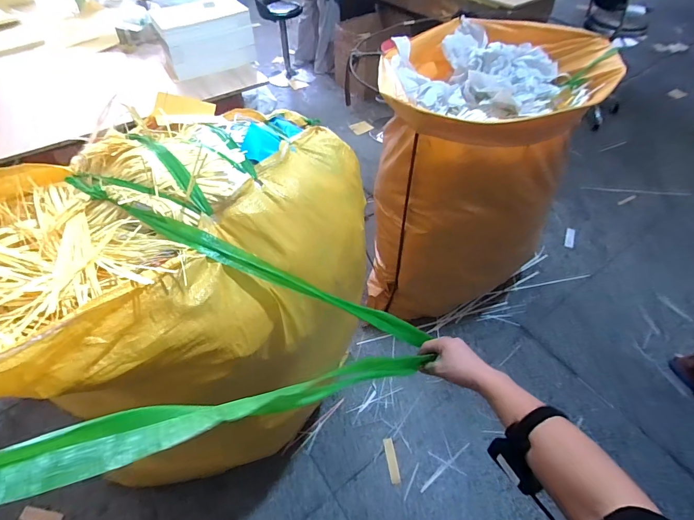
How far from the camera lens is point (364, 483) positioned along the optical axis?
4.445 ft

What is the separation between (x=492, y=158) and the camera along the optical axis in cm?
116.8

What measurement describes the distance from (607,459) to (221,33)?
6.102 ft

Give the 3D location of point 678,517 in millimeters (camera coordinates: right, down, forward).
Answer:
(1178, 915, 1413)

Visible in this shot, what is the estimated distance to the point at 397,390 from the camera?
1568mm

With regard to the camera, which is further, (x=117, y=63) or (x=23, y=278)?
(x=117, y=63)

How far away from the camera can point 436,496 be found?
1.327 m

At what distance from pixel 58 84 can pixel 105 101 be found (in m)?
0.326

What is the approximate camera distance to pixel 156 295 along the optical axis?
0.504 m

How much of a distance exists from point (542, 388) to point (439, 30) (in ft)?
5.137

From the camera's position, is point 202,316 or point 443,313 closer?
point 202,316

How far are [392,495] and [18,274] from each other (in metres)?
1.315

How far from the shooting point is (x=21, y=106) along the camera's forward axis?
1.439 metres

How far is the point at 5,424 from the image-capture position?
153.2 cm

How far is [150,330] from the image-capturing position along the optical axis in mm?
506

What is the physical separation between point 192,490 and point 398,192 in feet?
4.303

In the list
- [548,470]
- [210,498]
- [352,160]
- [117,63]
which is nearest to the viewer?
[548,470]

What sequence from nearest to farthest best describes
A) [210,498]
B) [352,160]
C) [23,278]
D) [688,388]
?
1. [23,278]
2. [352,160]
3. [210,498]
4. [688,388]

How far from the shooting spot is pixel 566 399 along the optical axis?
1.576 m

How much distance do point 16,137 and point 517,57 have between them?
1.944 meters

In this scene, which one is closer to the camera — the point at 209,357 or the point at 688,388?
the point at 209,357

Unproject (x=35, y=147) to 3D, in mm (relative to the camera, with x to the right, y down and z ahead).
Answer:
(-1156, -419, 1279)

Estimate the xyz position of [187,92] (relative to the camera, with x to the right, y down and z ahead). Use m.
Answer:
(-0.707, -0.746, 1.553)
